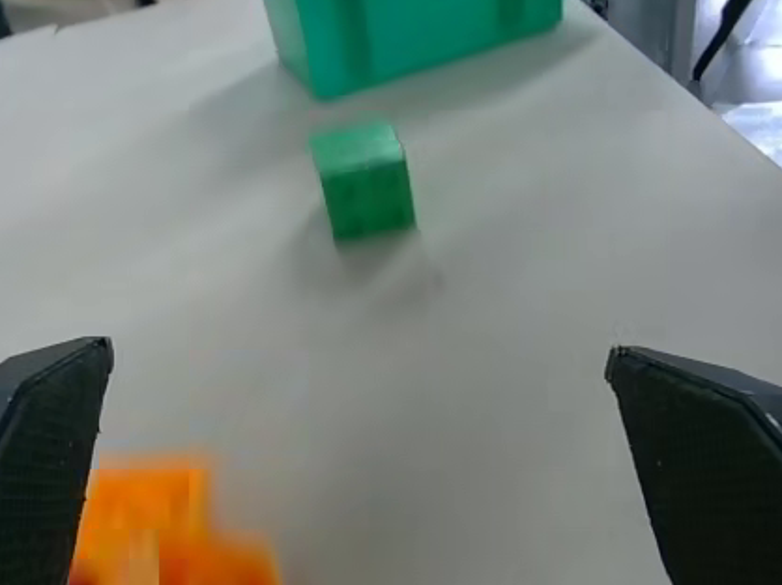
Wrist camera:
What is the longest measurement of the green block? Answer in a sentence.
That's around 4.5 centimetres.
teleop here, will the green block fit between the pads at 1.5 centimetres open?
No.
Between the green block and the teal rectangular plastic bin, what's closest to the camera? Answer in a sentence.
The green block is nearer the lens.
